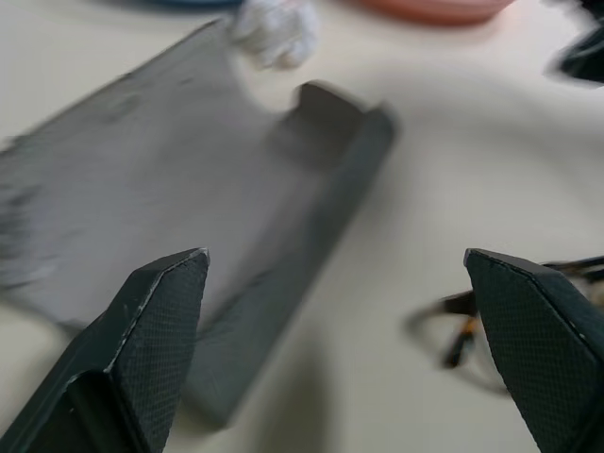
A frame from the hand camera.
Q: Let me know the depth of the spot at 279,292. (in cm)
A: 12.1
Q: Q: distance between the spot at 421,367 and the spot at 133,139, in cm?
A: 15.6
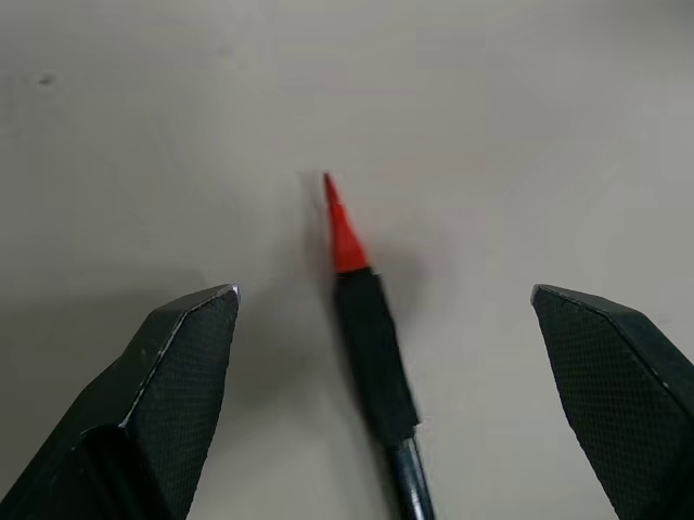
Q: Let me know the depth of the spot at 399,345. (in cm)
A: 12.6
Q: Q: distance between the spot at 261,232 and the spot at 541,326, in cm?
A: 7.6
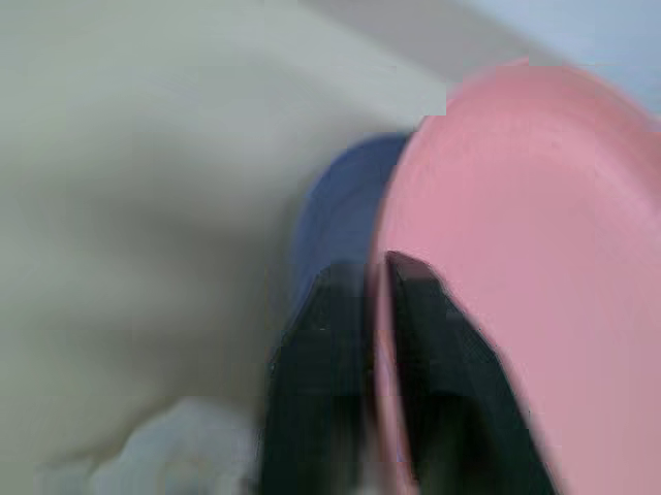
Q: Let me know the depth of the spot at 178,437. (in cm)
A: 12.8
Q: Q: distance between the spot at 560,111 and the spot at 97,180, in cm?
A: 18.9
